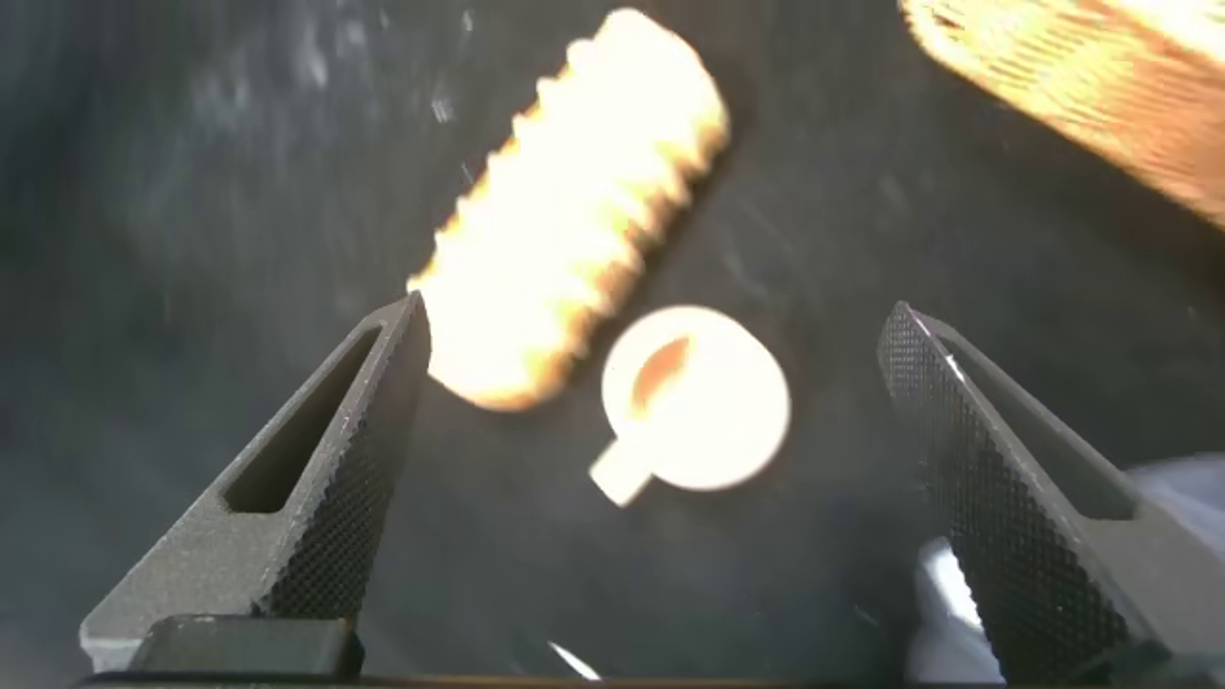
1. Any idea how wide the small cup at pixel <693, 400> is? (Unit: centimetres)
Best guess: 6 cm.
